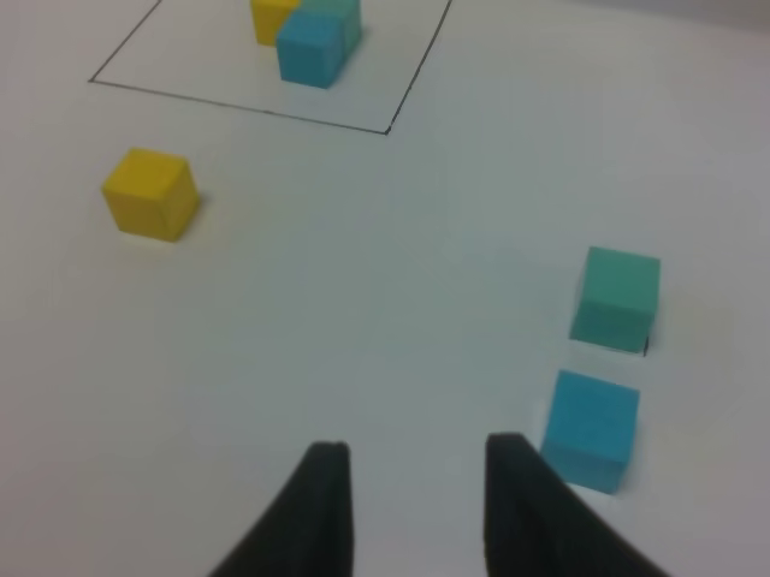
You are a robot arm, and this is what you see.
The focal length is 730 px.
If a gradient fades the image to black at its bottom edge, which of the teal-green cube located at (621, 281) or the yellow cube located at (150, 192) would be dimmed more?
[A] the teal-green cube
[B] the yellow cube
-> A
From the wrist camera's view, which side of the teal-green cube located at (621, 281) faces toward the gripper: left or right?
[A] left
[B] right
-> A
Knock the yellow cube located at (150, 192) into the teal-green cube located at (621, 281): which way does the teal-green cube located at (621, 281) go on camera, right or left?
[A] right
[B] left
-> A
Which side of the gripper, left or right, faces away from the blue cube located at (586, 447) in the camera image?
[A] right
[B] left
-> B
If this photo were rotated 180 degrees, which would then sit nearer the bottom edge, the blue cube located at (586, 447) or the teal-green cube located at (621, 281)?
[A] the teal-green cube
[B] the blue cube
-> A
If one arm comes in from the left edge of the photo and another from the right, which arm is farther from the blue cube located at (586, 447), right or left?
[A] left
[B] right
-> A
